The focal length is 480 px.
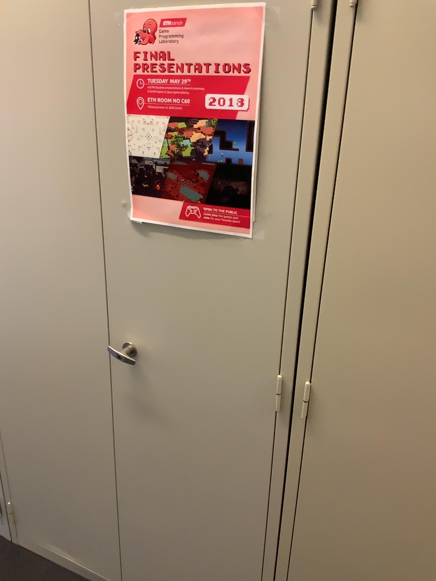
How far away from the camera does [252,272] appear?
1.02 m

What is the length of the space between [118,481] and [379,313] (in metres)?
0.95

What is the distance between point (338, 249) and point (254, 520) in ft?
2.46

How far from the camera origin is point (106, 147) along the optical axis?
3.56ft

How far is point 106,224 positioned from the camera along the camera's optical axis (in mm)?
1154

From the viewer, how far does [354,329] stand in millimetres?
964

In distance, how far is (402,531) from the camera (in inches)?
41.7

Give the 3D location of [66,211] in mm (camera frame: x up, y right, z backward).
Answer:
(181, -375, -1199)

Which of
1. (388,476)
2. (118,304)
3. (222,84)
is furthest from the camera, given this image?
(118,304)

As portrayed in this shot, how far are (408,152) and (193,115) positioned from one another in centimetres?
41

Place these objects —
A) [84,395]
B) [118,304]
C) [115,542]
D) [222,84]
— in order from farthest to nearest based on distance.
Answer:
[115,542] > [84,395] > [118,304] > [222,84]

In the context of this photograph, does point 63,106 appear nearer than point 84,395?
Yes

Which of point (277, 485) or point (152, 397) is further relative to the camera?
point (152, 397)

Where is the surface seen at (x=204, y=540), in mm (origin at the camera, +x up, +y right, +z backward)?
(-713, -35, -1347)

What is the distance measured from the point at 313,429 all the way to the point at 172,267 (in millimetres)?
481

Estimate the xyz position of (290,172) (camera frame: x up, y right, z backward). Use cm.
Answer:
(21, 14, -92)

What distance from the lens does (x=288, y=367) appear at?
1057 mm

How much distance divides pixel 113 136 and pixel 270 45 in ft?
1.29

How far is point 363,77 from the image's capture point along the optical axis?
81 cm

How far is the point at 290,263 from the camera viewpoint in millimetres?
979

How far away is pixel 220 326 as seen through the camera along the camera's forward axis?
43.5 inches

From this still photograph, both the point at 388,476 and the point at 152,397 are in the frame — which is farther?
the point at 152,397

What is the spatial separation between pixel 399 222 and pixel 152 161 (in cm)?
52
